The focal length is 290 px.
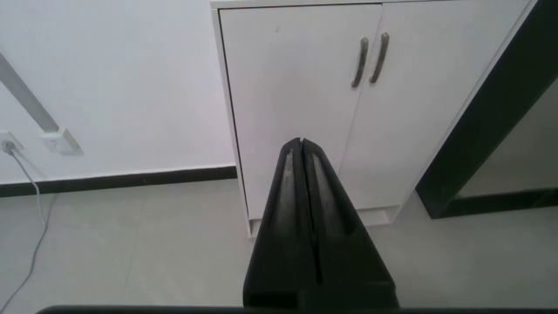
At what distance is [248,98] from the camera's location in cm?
60.3

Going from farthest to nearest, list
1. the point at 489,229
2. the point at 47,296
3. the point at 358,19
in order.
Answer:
the point at 489,229, the point at 47,296, the point at 358,19

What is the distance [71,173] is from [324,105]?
1.12 metres

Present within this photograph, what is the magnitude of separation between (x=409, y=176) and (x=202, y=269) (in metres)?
0.81

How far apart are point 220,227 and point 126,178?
464mm

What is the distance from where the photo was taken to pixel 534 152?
0.92 metres

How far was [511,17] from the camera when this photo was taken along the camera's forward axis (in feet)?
1.80

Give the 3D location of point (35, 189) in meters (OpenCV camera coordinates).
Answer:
(-1.048, 0.134, 1.237)

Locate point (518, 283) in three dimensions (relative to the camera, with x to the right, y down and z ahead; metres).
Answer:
(0.912, 0.468, 1.060)

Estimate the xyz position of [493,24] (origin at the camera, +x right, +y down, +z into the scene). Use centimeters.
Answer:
(42.8, -26.3, 55.5)

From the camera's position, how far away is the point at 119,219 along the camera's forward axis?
1.20 m

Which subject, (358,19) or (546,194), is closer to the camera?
(358,19)

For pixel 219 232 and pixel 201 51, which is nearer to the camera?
pixel 201 51

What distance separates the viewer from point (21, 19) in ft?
2.45

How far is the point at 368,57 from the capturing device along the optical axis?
1.851 ft

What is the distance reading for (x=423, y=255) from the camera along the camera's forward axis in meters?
1.13

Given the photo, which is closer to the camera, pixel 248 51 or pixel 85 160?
pixel 248 51

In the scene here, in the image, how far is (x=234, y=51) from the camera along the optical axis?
1.699 feet

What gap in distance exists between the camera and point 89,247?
3.680ft

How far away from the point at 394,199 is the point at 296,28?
762mm

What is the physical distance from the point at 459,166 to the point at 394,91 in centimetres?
56.0

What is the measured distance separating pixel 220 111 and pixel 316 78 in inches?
20.07

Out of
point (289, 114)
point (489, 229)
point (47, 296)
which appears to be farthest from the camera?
point (489, 229)
